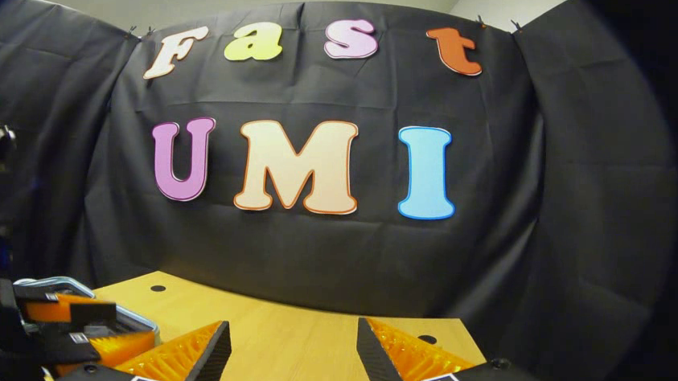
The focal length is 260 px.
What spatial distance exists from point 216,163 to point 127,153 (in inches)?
17.23

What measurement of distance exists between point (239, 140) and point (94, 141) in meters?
0.745

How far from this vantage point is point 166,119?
74.6 cm

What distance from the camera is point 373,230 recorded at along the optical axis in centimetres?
70.3

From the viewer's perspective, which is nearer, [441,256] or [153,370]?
[153,370]

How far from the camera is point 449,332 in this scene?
1.885 feet

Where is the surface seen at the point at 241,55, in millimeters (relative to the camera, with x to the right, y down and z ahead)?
(-333, -585, 788)

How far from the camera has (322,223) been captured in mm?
707

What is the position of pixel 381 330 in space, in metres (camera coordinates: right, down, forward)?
(0.028, 0.090, 0.127)

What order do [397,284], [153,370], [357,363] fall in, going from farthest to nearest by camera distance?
1. [397,284]
2. [357,363]
3. [153,370]

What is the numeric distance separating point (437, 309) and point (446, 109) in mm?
700

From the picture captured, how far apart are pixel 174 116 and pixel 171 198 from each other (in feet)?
1.120

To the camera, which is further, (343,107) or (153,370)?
(343,107)

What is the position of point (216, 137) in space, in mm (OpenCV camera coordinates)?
(-378, -197, 732)

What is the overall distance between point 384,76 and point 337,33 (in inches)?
11.04

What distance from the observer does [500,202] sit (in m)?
0.710

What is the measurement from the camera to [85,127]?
25.73 inches

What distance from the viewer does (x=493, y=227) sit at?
709mm

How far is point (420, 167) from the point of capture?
2.362 feet

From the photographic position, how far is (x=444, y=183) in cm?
71.2

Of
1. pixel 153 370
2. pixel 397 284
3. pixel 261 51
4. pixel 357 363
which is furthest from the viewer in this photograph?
pixel 261 51

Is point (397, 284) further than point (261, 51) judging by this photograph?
No

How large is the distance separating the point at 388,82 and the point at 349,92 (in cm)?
13.7
